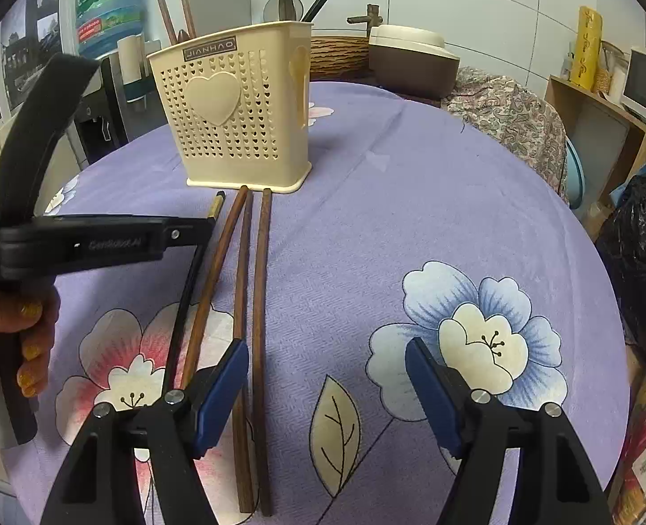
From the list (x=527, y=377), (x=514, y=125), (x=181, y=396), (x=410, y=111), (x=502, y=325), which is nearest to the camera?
(x=181, y=396)

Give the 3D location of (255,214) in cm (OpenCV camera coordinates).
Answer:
(-5.8, -4.2, 22.8)

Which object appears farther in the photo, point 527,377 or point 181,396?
point 527,377

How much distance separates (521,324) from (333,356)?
5.19 inches

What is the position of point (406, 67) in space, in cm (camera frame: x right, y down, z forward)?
(19.3, -46.3, 50.5)

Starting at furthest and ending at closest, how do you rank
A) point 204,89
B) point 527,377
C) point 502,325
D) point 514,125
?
point 514,125 > point 204,89 > point 502,325 > point 527,377

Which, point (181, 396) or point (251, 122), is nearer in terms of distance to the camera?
point (181, 396)

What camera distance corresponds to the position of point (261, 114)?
193mm

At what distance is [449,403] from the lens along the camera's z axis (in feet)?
0.225

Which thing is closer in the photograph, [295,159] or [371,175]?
[295,159]

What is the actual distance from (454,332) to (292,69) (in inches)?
8.50

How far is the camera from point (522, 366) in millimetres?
129

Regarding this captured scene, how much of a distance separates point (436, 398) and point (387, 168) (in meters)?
0.250

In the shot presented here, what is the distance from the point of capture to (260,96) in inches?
7.06

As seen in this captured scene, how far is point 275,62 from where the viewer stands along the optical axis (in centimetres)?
15.6

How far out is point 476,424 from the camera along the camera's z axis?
0.193ft

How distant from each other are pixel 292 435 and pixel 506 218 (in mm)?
258

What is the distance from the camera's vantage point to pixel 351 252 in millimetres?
196

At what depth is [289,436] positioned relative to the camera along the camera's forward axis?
0.374 ft

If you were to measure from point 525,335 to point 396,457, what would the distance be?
0.386ft

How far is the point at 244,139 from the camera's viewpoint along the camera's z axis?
0.215 metres

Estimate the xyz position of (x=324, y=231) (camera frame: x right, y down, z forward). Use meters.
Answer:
(0.001, -0.024, 0.212)

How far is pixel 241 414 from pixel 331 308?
8.2 centimetres
